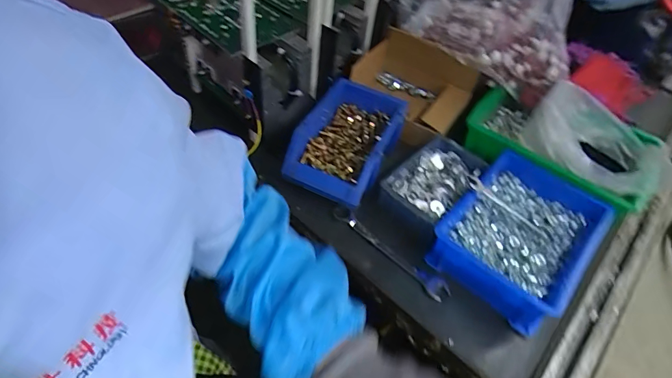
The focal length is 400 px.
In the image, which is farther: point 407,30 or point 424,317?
point 407,30

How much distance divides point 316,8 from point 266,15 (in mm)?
74

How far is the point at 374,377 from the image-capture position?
297 mm

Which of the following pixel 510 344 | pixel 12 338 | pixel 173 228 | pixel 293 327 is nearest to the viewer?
pixel 12 338

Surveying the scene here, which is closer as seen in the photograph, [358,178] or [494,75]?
[358,178]

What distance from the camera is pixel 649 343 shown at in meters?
0.46

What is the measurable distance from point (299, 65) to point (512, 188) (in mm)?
338

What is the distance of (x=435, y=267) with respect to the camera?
477 millimetres

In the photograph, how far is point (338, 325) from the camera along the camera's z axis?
310 mm

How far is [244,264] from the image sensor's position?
0.35 meters

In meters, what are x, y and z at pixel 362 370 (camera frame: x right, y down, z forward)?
(0.020, 0.137, 0.298)

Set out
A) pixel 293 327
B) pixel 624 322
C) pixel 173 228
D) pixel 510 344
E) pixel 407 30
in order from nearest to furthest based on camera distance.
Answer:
1. pixel 173 228
2. pixel 293 327
3. pixel 510 344
4. pixel 624 322
5. pixel 407 30

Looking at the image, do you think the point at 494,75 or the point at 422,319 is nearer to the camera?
the point at 422,319

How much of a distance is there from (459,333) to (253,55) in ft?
1.34

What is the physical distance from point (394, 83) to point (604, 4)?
716 mm

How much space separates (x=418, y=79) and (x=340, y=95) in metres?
0.16

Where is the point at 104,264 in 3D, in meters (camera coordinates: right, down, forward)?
(-0.106, 0.035, 0.181)

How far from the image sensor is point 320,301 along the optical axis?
1.047ft

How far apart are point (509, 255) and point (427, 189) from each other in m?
0.12

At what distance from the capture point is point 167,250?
0.720 feet

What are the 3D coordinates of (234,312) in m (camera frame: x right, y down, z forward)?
(-0.094, 0.113, 0.364)

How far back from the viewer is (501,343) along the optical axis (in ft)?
1.39

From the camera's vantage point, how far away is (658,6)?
3.241 ft
